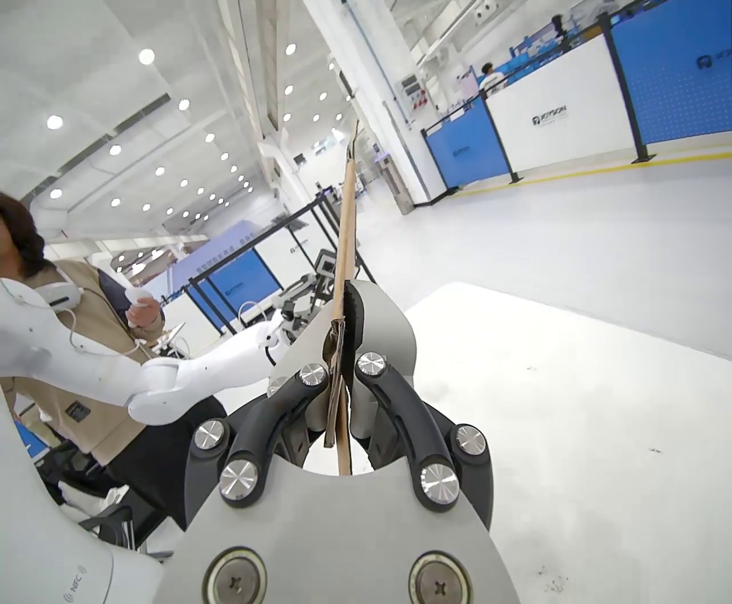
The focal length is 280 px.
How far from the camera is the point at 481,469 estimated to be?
0.065 m

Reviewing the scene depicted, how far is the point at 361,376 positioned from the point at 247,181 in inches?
245.86

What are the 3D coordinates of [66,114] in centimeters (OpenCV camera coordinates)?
(-307.6, -203.7, 276.5)

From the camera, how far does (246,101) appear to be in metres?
4.402

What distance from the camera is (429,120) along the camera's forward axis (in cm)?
396.0

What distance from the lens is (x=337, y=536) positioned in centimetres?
5.0

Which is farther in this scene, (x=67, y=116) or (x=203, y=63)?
(x=203, y=63)

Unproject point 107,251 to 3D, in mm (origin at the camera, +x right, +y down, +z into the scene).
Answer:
(-4019, -789, 4514)

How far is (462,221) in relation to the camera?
10.670 feet

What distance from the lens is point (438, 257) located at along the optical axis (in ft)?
9.148

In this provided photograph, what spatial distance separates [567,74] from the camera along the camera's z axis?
86.00 inches

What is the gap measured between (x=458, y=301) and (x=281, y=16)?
14.575 ft

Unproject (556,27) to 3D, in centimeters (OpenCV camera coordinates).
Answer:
(202.3, -260.0, 226.8)

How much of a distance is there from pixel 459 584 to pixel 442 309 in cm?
68.6

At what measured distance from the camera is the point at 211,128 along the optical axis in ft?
14.771

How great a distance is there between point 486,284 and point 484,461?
2.091m

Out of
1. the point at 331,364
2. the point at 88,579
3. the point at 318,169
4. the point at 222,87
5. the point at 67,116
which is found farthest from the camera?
the point at 318,169

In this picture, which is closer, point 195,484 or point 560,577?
point 195,484

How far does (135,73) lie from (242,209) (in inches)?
105.22

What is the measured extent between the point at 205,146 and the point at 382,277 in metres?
4.052

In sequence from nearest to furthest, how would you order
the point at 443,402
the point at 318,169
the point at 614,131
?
the point at 443,402
the point at 614,131
the point at 318,169

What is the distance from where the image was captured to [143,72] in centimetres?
301.3

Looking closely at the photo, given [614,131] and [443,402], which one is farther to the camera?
[614,131]
